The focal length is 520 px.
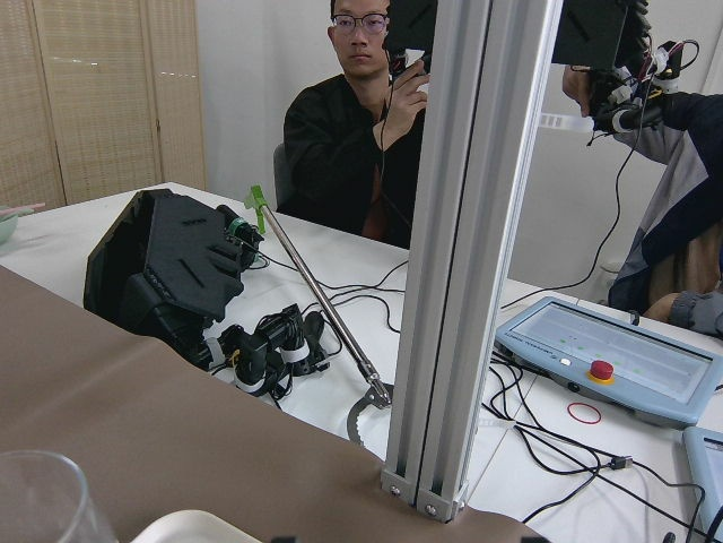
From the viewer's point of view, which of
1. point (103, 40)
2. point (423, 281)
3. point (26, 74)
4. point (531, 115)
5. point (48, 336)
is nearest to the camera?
point (531, 115)

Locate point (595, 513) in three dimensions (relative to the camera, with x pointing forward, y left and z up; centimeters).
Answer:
(56.5, -25.3, -26.4)

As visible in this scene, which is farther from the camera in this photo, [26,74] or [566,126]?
[26,74]

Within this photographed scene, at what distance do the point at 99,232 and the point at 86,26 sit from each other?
40.87 inches

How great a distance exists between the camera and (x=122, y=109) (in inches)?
78.54

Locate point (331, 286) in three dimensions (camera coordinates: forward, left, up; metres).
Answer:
(1.019, 0.061, -0.033)

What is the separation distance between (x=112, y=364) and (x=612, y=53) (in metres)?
0.818

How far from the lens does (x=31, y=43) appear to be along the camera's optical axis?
5.425 feet

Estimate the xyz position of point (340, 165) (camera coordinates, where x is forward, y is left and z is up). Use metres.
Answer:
(1.330, 0.057, 0.265)

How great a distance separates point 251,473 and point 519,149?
1.128ft

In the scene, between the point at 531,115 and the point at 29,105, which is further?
the point at 29,105

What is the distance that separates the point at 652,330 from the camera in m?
0.923

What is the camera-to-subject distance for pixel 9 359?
1.884ft

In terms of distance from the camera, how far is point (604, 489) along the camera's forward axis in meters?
0.595

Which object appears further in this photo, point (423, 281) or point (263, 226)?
point (263, 226)

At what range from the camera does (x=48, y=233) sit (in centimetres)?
115.1

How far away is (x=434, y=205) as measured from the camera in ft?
1.112

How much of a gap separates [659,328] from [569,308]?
6.60 inches

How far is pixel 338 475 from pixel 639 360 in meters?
0.562

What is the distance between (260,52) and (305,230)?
1.772 metres

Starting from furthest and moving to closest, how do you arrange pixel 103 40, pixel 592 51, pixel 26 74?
pixel 103 40
pixel 26 74
pixel 592 51

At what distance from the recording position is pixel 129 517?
0.405m

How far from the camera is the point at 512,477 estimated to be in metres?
0.604
